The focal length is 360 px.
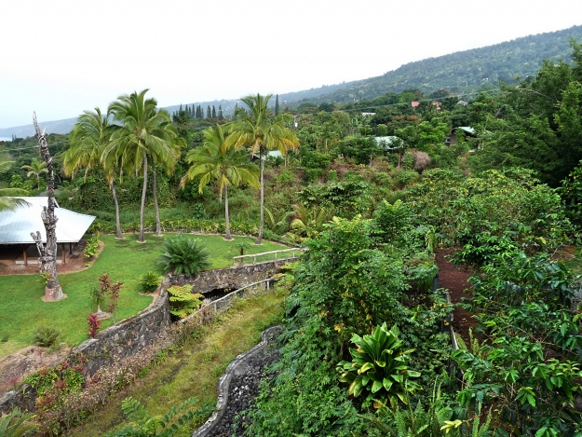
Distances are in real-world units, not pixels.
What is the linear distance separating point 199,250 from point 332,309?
829 centimetres

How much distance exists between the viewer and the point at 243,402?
813cm

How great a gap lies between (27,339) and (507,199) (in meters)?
11.9

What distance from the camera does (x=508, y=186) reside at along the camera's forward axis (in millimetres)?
9320

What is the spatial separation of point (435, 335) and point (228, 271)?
9649 millimetres

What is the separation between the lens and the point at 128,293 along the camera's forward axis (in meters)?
11.9

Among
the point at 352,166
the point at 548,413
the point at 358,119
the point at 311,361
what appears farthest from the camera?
the point at 358,119

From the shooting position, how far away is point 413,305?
24.5 ft

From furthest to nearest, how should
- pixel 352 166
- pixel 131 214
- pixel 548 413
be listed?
1. pixel 352 166
2. pixel 131 214
3. pixel 548 413

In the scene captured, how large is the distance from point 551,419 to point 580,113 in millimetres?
11371

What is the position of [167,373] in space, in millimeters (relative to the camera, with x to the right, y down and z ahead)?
(-3398, 4241, 9935)

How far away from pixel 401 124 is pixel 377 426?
38435mm

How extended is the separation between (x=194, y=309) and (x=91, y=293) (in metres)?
3.35

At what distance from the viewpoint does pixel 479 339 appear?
6.11 m

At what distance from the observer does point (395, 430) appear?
472 cm

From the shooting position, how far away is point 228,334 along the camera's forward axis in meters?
11.7

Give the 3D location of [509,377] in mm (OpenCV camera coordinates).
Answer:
(2040, 1484, 3370)

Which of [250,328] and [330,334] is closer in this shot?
[330,334]

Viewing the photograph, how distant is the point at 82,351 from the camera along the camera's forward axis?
8780 millimetres

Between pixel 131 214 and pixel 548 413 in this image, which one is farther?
pixel 131 214

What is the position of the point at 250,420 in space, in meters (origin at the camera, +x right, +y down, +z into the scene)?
(-0.84, 4.13, 7.40)

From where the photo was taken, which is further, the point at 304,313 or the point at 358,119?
the point at 358,119

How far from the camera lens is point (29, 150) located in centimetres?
4586
